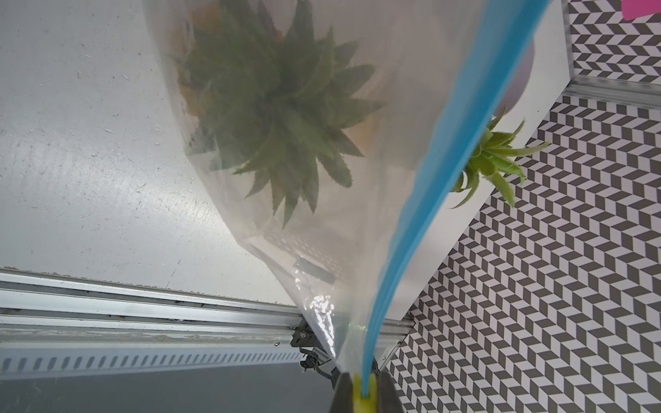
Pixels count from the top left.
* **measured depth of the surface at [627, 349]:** 442 mm.
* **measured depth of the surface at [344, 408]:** 68 mm.
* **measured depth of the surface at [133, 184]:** 292 mm.
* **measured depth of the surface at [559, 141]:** 637 mm.
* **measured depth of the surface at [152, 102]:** 272 mm.
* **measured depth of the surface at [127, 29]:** 244 mm.
